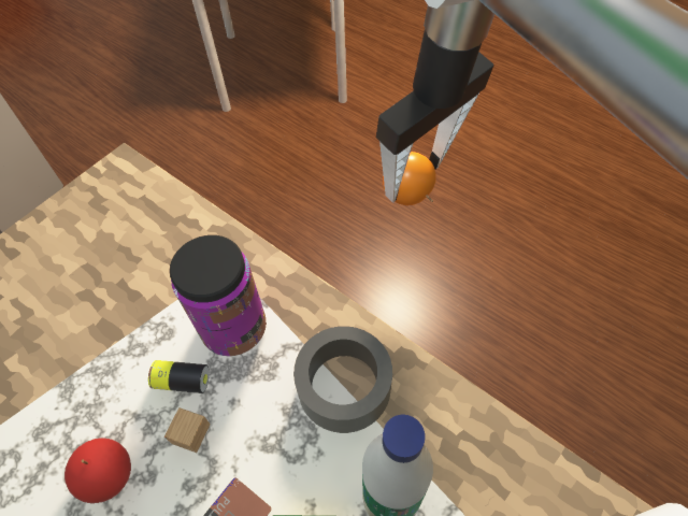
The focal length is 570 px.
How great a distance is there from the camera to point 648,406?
127.3 cm

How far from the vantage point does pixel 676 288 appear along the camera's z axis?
143.3 cm

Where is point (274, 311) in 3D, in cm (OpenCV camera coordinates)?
(-8.8, 6.8, 72.0)

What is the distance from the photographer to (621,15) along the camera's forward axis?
250 millimetres

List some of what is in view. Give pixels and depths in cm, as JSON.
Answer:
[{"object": "jar", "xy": [218, 294], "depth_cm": 56.8}, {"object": "battery", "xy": [178, 376], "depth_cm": 64.1}, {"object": "bottle", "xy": [397, 469], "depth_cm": 42.5}, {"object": "block", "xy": [187, 430], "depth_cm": 61.0}]

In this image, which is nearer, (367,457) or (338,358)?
(367,457)

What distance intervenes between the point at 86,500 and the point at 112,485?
0.094ft

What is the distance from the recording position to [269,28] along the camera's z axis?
6.790ft

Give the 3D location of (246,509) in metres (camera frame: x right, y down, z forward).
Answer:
(-0.102, 0.263, 0.592)

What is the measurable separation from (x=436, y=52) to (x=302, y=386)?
1.199 ft

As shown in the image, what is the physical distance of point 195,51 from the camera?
2.012m

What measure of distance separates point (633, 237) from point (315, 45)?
122.3 cm

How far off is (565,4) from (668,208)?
1.520 m

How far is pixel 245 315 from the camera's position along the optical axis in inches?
24.57

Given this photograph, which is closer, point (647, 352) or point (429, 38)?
point (429, 38)

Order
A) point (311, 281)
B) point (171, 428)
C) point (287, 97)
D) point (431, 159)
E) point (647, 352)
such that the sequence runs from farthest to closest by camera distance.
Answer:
point (287, 97) → point (647, 352) → point (311, 281) → point (431, 159) → point (171, 428)

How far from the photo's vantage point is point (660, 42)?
9.17 inches

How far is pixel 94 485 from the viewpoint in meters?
0.561
